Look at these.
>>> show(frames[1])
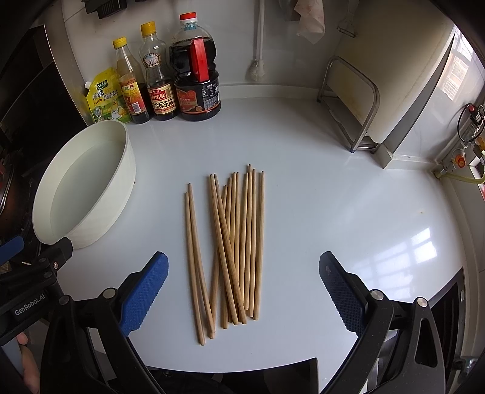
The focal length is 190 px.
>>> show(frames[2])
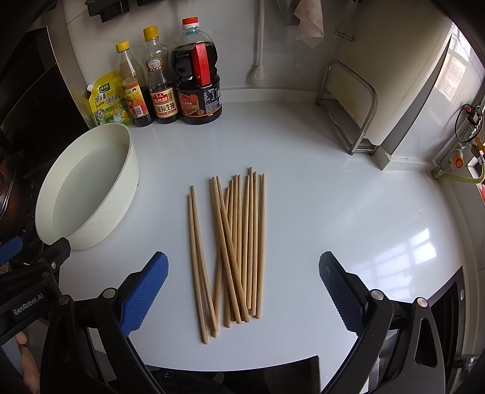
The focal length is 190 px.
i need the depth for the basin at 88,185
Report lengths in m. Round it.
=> 0.30
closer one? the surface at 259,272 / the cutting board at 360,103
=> surface at 259,272
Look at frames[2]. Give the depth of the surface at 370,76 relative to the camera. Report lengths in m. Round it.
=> 0.24
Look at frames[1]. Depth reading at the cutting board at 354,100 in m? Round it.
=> 0.31
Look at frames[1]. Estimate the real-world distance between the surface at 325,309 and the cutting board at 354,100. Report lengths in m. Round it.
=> 0.41
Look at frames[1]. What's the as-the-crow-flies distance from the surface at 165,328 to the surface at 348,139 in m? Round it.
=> 0.51
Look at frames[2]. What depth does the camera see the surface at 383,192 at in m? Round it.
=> 0.33
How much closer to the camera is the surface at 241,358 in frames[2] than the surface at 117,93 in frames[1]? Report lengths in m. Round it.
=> 0.15
